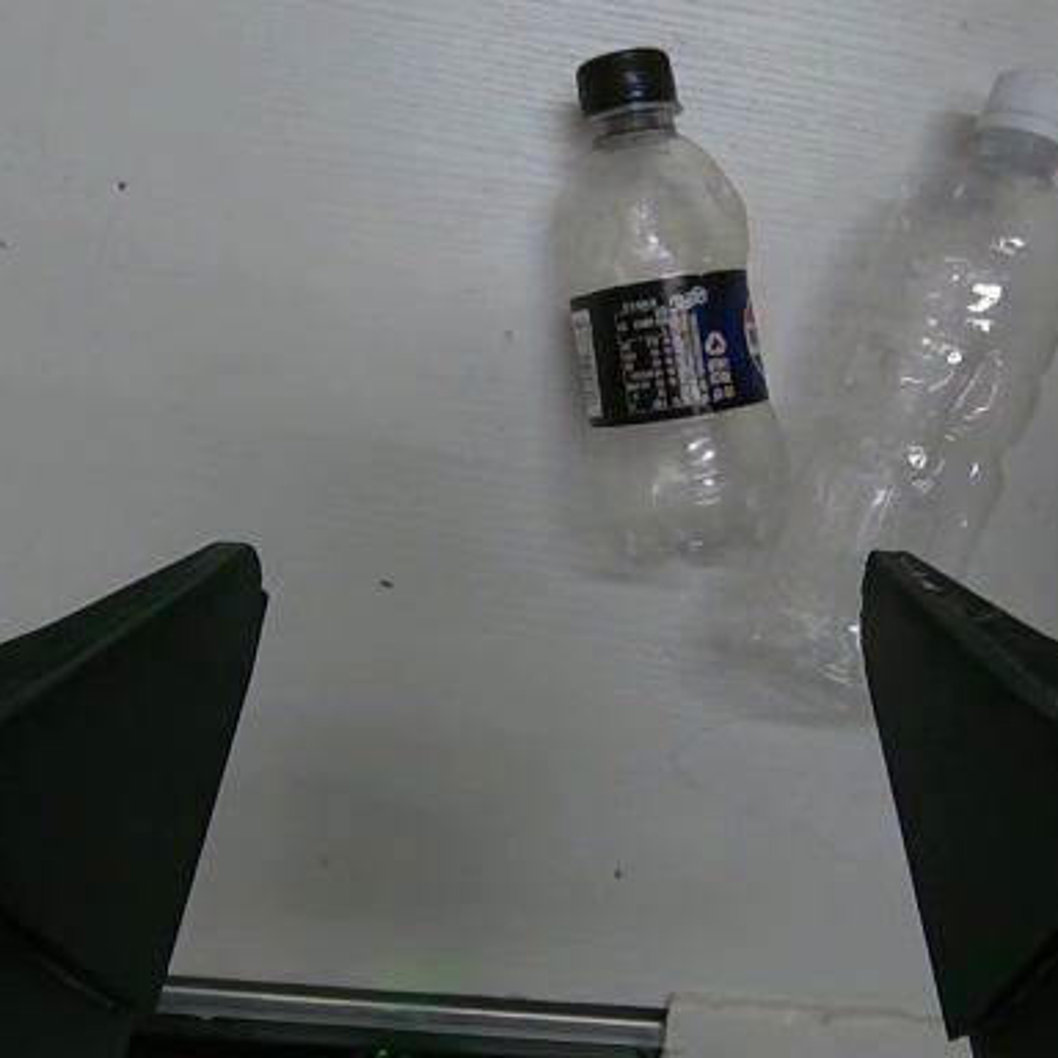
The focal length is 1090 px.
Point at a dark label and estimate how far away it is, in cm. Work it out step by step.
Pixel: (665, 345)
Endpoints: (581, 364), (755, 335)
Size in the image = √((755 - 581)² + (364 - 335)²) = 176 px
True size ≈ 5.3 cm
Distance = focal length × true size / size in the image = 1090 × 5.3 / 176 = 32.8 cm
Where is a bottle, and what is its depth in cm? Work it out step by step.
Pixel: (654, 221)
Endpoints: (620, 54), (705, 559)
Size in the image = √((705 - 620)² + (559 - 54)²) = 512 px
True size ≈ 15.4 cm
Distance = focal length × true size / size in the image = 1090 × 15.4 / 512 = 32.8 cm
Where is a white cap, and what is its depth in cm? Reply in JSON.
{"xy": [1040, 103], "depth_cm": 33.3}
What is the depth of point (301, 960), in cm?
38.2
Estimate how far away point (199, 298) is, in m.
0.356
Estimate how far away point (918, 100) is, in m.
0.373
